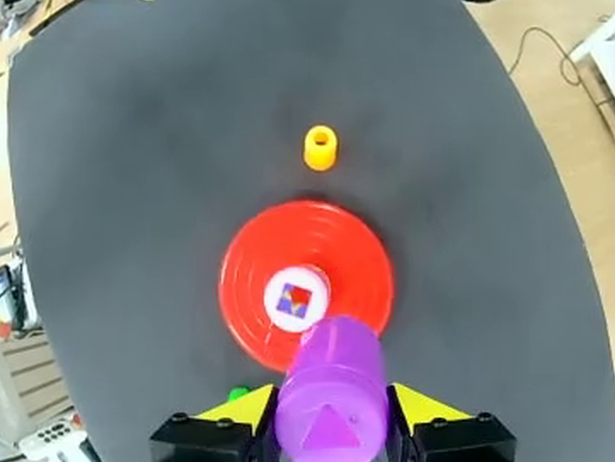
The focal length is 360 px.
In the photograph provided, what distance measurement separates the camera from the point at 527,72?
1135mm

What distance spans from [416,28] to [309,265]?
1.058ft

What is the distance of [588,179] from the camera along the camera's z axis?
3.526ft

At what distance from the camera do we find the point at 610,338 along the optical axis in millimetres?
998

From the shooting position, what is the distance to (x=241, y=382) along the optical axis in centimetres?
35.0

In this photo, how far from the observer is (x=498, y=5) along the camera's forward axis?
46.22 inches

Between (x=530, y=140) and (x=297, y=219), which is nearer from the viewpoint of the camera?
(x=297, y=219)

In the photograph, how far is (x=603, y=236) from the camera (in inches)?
41.21

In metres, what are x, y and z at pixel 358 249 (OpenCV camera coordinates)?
(0.048, 0.018, 0.338)

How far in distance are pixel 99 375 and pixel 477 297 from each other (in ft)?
1.466

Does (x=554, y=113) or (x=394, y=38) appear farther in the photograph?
(x=554, y=113)

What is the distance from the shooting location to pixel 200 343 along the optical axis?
0.357m

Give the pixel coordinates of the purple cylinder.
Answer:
[331, 396]

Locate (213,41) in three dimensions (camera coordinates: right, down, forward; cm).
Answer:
(-12.1, -23.7, 39.6)

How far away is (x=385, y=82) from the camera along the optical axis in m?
0.381

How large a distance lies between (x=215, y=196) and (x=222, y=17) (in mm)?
242

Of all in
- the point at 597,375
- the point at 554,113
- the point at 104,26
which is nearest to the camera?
the point at 597,375

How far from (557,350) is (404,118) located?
0.329 meters
